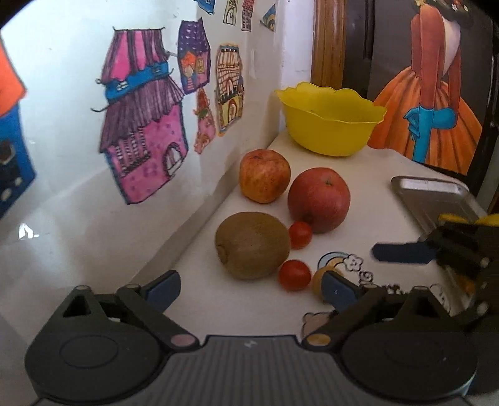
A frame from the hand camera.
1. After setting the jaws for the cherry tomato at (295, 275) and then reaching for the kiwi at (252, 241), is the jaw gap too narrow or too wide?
too narrow
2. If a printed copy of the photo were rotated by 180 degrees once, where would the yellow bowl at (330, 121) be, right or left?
left
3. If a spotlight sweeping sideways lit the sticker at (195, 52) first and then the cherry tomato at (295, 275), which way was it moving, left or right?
right
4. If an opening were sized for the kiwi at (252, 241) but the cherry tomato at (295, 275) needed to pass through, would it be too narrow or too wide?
too wide
